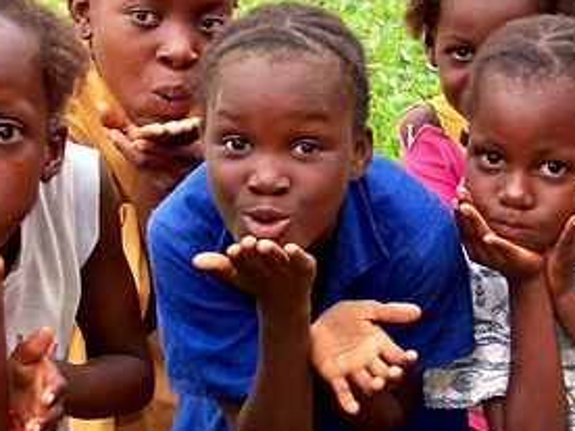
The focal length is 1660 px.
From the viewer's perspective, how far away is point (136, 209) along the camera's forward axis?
3070 mm

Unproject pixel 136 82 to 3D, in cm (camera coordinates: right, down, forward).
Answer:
(-27, -24, 301)

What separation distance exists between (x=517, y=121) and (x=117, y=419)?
3.27 feet

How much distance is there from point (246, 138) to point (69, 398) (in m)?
0.52

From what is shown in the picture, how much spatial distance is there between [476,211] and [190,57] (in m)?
0.77

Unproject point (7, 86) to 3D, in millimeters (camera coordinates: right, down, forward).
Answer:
(-403, -186, 2406)

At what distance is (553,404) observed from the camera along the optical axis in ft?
8.11

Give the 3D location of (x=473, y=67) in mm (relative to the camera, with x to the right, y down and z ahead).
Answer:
(296, -235, 2632)

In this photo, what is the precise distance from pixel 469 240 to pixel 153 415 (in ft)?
2.86

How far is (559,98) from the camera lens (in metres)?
2.51

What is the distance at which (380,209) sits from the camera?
2472 millimetres

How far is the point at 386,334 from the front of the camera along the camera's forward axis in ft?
7.64

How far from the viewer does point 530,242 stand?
2502 millimetres

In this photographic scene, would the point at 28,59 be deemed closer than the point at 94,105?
Yes

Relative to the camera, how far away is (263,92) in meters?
2.33

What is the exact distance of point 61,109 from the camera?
8.36 feet

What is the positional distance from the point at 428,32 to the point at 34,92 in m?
0.93

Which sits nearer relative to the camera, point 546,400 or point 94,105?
point 546,400

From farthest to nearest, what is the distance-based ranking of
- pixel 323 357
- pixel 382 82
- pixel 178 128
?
pixel 382 82
pixel 178 128
pixel 323 357

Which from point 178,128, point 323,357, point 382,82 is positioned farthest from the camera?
point 382,82

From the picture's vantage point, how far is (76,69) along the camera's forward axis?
8.54 ft

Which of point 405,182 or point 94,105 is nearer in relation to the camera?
point 405,182

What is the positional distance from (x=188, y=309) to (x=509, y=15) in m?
0.89
